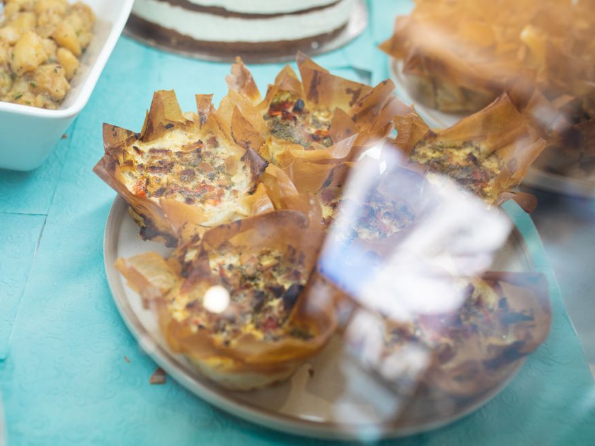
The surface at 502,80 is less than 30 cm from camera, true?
No.

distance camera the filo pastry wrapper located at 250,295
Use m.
Looking through the camera, the filo pastry wrapper located at 250,295 is about 0.487 m away.

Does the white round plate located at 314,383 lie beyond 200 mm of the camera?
Yes.

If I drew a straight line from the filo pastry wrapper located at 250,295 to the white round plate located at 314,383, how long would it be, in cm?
distance from the filo pastry wrapper located at 250,295 to the white round plate located at 314,383 is roughly 6.6 cm

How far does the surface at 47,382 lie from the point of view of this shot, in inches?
In camera coordinates, the surface at 47,382 has a depth of 19.5 in.

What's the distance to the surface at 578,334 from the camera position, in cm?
The z-distance from the camera to the surface at 578,334 is 56.5 cm.

